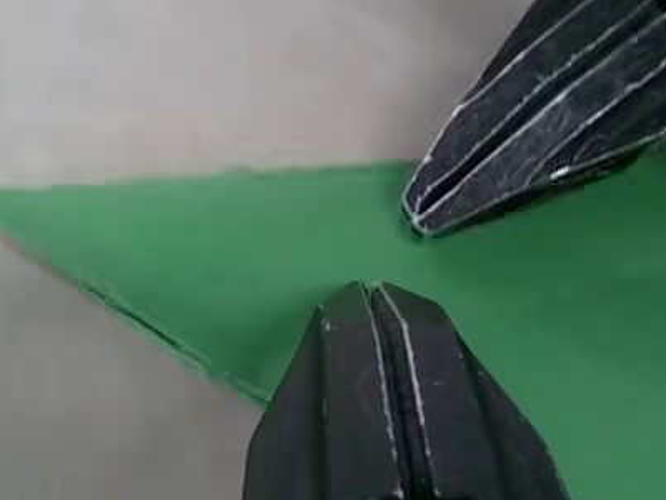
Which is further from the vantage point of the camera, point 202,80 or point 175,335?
point 202,80

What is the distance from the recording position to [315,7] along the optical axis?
136mm

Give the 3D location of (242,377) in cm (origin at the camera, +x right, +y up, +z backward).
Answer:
(-1.3, -1.9, -9.5)

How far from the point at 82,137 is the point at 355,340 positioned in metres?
0.063

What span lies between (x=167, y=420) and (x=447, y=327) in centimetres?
4.2

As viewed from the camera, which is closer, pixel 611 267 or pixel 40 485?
pixel 40 485

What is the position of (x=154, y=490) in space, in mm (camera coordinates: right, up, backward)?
(-24, -32, -86)

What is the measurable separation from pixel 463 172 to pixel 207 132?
44 mm

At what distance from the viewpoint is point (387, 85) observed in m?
0.130

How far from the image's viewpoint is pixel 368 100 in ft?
0.415

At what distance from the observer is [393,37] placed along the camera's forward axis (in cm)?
13.8

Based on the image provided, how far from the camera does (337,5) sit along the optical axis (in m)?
0.138

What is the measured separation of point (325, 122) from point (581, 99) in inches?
1.74

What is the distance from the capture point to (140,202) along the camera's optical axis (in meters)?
0.104

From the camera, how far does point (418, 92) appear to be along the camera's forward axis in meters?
0.131

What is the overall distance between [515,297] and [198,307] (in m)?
0.052

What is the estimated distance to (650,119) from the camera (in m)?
0.103

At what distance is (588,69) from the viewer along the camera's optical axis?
4.13 inches

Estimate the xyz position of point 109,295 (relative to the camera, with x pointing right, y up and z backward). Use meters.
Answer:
(-0.033, -0.007, -0.096)

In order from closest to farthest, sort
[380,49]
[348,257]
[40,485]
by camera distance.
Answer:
[40,485] < [348,257] < [380,49]

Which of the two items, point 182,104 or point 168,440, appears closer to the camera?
point 168,440

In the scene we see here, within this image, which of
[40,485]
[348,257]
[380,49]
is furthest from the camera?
[380,49]

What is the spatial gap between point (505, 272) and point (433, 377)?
5.0 cm
